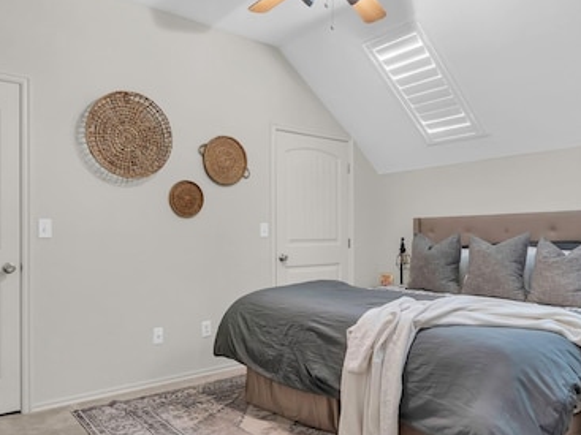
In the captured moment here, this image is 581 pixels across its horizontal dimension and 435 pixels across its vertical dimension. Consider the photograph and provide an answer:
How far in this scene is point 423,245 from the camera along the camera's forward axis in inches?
151

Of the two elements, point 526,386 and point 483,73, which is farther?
point 483,73

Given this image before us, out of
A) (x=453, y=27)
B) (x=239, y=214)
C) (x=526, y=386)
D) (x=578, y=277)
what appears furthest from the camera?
(x=239, y=214)

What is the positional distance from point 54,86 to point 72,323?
4.95 ft

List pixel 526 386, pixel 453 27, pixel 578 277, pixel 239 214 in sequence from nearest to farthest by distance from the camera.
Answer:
pixel 526 386 → pixel 578 277 → pixel 453 27 → pixel 239 214

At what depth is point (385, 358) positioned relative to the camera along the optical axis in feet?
6.50

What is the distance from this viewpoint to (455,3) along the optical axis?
322 centimetres

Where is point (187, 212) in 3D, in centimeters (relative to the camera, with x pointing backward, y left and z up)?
(-365, 76, 3)

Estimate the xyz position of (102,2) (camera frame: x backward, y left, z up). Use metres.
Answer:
(-3.37, 1.25, 1.42)

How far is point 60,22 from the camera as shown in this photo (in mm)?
3201

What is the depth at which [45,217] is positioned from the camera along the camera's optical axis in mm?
3077

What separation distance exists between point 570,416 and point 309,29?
10.7ft

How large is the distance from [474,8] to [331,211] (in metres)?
2.07

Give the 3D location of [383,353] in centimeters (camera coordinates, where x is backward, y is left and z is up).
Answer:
(-201, -39, -57)

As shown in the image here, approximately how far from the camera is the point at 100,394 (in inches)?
126

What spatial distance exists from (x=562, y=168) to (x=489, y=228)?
2.24 ft

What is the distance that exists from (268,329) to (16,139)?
1.90 meters

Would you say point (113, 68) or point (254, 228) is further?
point (254, 228)

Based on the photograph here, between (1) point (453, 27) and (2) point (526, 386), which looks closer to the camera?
(2) point (526, 386)

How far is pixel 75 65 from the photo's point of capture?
3.23 metres

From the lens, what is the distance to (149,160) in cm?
347

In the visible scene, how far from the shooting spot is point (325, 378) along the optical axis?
2284mm

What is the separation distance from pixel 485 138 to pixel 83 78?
9.80 feet
